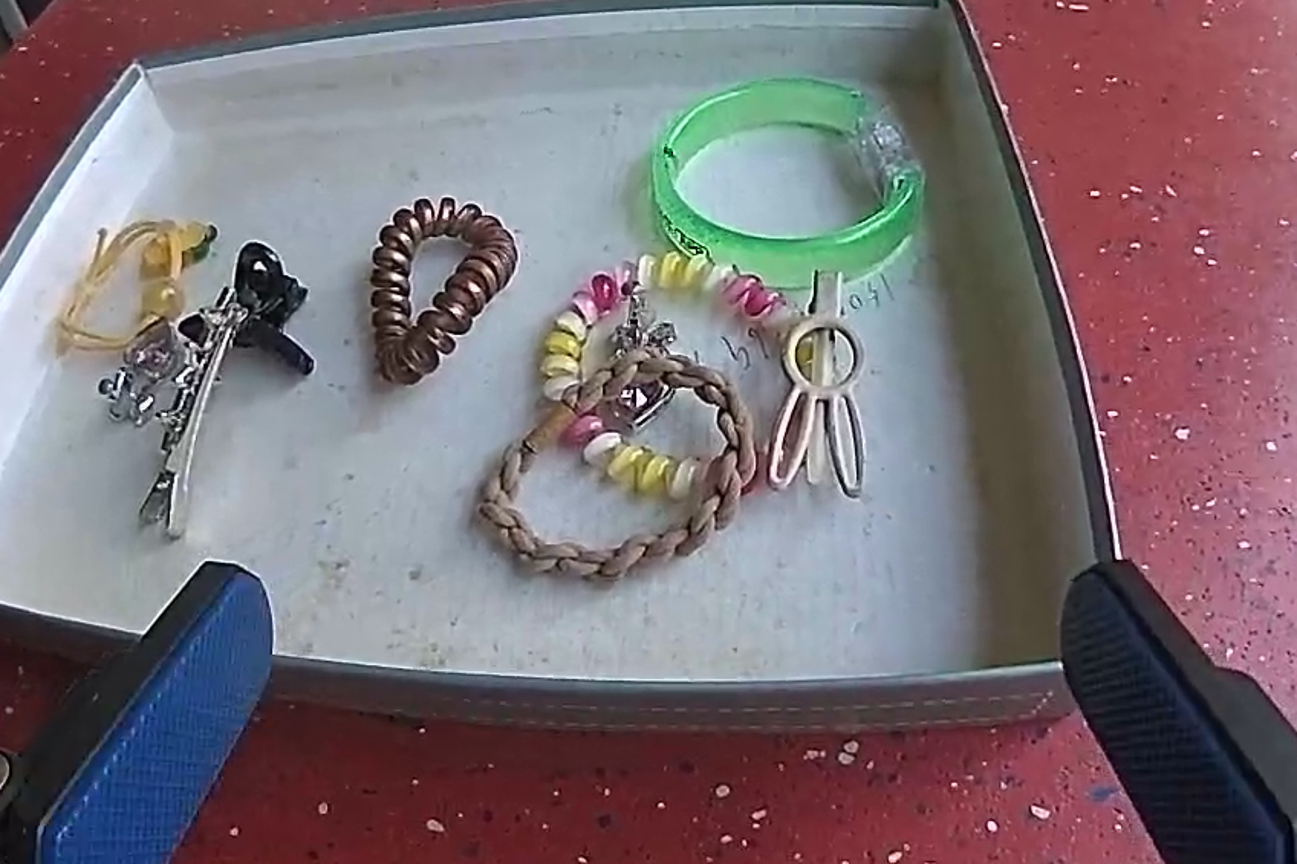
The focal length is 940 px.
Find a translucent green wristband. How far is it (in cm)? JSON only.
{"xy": [760, 104], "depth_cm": 27.9}
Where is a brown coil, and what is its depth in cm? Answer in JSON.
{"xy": [412, 340], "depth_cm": 21.7}
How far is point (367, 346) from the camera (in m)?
0.243
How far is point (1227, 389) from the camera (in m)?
0.210
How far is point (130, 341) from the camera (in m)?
0.247
